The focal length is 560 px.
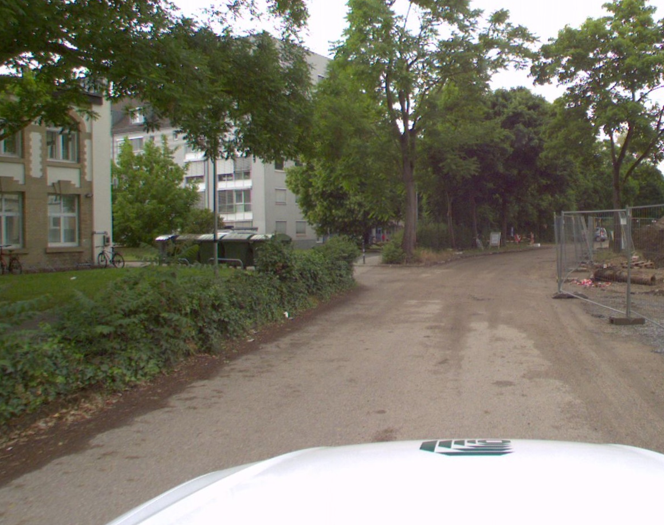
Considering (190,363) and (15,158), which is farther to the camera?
(15,158)

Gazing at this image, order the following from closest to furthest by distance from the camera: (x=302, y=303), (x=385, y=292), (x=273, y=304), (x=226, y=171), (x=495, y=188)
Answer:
(x=273, y=304) → (x=302, y=303) → (x=385, y=292) → (x=495, y=188) → (x=226, y=171)

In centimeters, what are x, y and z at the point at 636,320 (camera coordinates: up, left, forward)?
(-103, -522, 876)

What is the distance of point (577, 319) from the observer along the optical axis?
29.4 feet

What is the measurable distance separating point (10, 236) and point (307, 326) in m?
21.1

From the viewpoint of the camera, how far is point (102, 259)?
28.1 meters

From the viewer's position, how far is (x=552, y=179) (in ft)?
121

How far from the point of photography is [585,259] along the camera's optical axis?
21.4 m

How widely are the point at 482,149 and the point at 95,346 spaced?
23.8m

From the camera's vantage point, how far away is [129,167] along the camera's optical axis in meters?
45.0

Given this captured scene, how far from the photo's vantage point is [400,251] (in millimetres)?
23929

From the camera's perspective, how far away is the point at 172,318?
23.1 feet

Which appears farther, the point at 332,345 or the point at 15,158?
the point at 15,158

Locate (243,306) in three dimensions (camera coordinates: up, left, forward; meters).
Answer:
(-0.66, 1.27, 9.24)

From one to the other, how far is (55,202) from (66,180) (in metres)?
1.23

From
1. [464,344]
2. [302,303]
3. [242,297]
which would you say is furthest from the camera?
[302,303]

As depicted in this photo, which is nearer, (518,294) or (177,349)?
(177,349)

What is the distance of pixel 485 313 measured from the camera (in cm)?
1013

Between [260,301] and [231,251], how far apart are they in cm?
1339

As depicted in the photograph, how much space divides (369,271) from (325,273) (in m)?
8.26

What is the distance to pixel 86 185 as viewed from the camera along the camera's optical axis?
27639 millimetres

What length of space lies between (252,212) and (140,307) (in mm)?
49288

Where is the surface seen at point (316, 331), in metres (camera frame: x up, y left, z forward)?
(-1.03, 0.15, 8.76)
